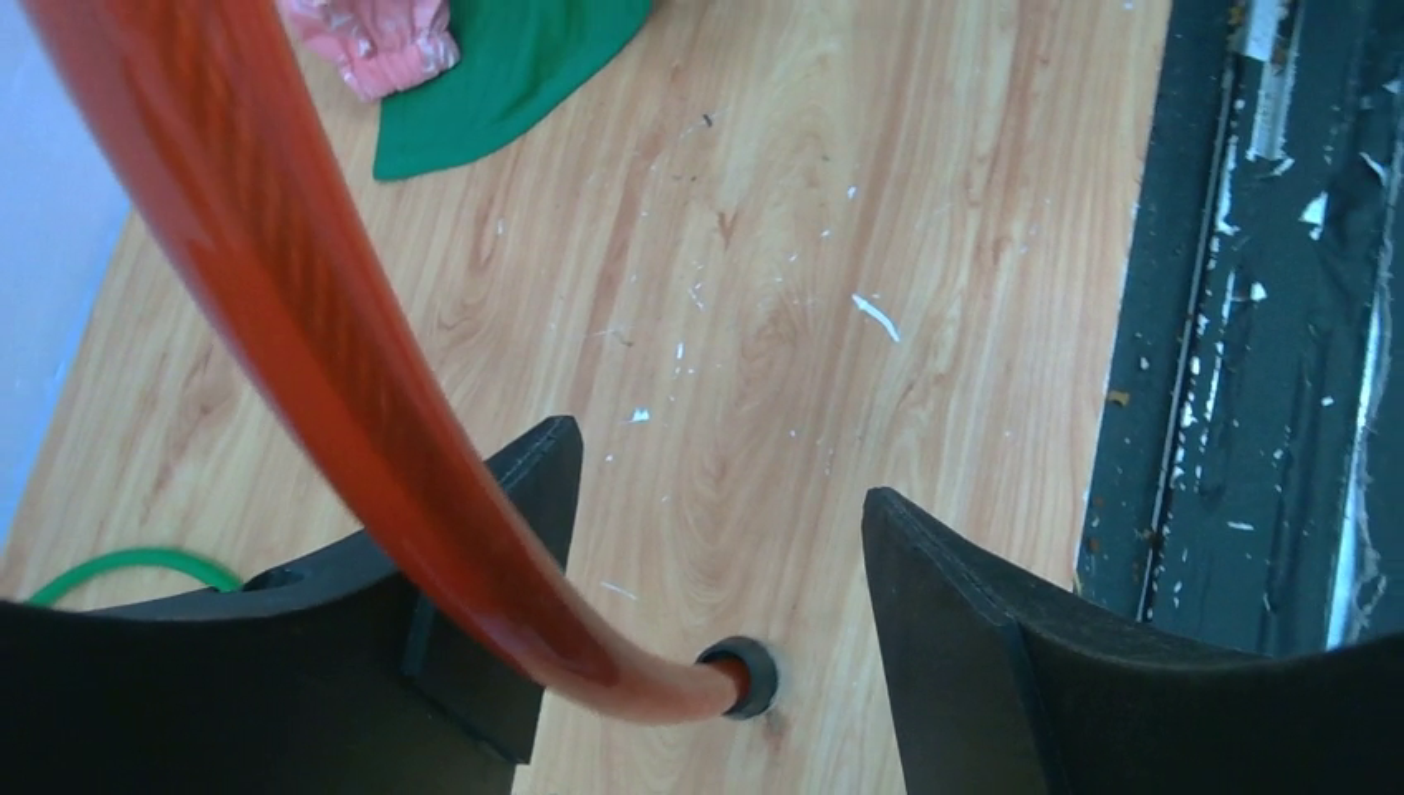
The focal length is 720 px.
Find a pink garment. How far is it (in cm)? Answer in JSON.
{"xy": [383, 37], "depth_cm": 45.3}
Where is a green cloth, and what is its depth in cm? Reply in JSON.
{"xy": [533, 42], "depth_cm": 44.4}
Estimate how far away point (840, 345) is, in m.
0.37
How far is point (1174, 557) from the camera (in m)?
0.31
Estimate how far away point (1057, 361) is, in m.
0.34
